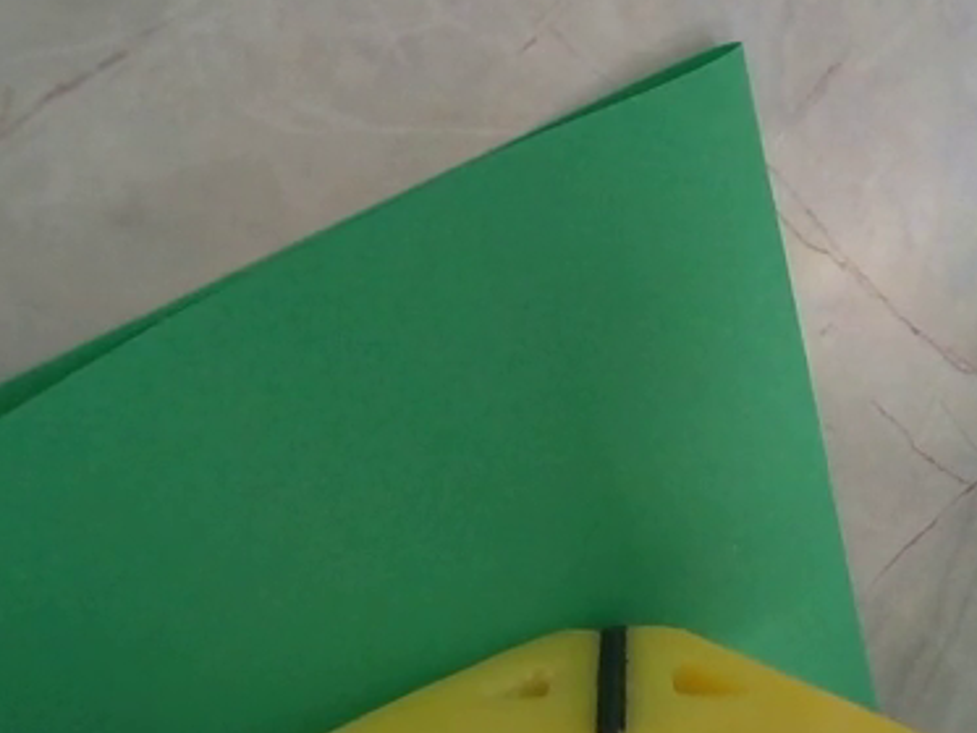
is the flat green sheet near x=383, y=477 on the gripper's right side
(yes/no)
No
